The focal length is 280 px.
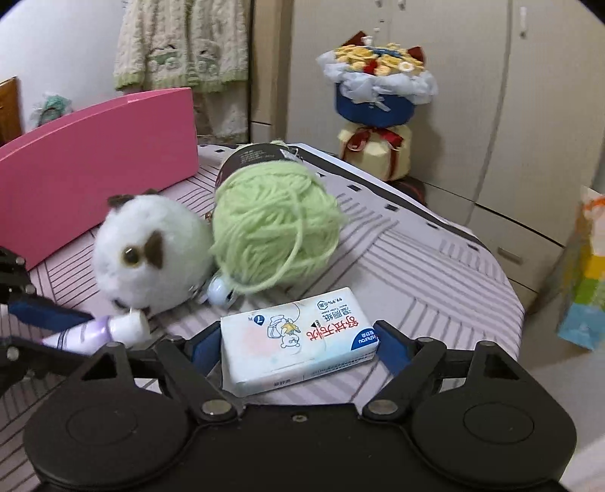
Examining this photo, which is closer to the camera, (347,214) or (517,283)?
(347,214)

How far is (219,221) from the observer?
0.491 feet

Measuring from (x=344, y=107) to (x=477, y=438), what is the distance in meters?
0.668

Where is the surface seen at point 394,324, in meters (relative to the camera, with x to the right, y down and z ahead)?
(0.062, 0.039, 0.173)

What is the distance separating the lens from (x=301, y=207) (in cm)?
13.4

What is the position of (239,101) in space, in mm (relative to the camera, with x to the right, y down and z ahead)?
(-268, -719, 1091)

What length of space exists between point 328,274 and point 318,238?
66 mm

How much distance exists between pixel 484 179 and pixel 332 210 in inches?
29.72

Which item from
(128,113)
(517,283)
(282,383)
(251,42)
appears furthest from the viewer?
(251,42)

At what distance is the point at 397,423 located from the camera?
0.174 ft

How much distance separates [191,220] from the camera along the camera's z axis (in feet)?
0.502

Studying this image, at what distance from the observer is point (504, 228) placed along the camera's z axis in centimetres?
68.3

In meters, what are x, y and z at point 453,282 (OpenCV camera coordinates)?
(0.128, 0.016, 0.210)

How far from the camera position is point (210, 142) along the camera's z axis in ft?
3.653

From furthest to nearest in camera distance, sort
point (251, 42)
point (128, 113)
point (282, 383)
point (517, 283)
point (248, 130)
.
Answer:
point (248, 130)
point (251, 42)
point (517, 283)
point (128, 113)
point (282, 383)

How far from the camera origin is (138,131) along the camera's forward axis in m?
0.229

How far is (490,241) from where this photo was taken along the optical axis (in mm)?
730

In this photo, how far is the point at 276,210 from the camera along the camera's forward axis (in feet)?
0.434

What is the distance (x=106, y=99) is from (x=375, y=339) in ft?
5.687

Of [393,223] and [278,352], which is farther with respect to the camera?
[393,223]

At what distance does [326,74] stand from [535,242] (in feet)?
2.459

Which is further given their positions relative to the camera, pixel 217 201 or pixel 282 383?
pixel 217 201

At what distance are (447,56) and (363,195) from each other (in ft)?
2.030
